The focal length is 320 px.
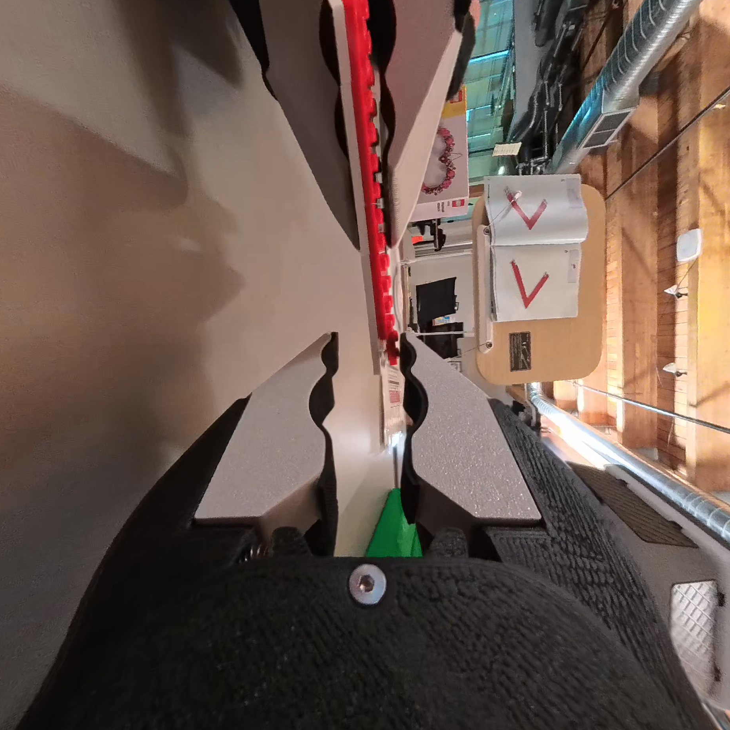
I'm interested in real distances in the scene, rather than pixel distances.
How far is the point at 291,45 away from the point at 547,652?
163 mm

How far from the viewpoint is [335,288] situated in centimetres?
28.5

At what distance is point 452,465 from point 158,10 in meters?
0.178

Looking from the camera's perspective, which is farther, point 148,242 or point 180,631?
point 148,242

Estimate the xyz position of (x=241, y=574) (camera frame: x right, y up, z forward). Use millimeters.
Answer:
(-20, -34, 52)

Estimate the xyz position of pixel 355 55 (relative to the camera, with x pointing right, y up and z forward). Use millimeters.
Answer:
(-3, 88, 90)

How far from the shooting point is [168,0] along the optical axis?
11.7cm

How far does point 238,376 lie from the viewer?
0.148 metres

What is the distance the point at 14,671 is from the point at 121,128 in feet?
0.461

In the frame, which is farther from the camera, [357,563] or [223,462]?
[223,462]

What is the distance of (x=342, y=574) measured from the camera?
0.052 meters

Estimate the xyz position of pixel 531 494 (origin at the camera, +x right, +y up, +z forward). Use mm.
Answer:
(36, -28, 67)

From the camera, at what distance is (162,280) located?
11.0cm

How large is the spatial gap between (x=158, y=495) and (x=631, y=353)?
5164 mm

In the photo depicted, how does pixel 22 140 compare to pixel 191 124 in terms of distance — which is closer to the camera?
pixel 22 140

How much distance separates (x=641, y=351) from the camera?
3908 millimetres

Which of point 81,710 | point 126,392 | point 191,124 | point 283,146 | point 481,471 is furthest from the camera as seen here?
point 283,146

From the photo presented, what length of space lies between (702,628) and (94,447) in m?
0.621

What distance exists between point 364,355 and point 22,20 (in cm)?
31.8

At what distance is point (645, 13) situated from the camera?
8.463 ft

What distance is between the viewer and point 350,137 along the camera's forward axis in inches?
3.91

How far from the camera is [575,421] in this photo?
4.623 meters

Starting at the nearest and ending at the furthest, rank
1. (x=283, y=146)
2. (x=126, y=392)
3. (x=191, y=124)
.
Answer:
(x=126, y=392), (x=191, y=124), (x=283, y=146)
